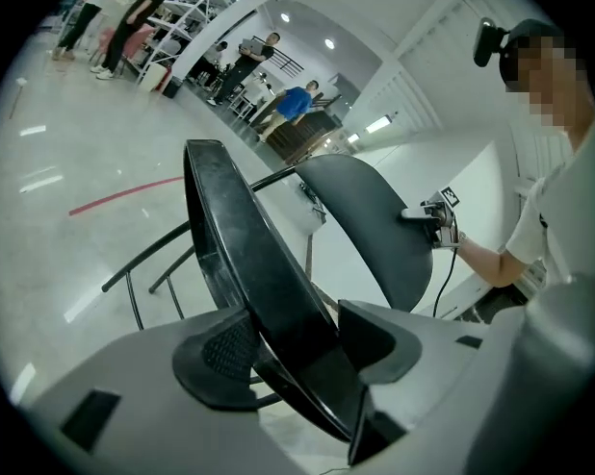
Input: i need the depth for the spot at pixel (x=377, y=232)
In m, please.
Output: 0.276m.
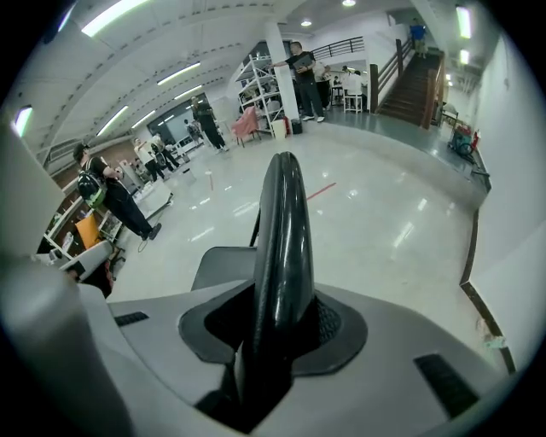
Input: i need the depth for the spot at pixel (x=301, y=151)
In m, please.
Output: 1.981m.
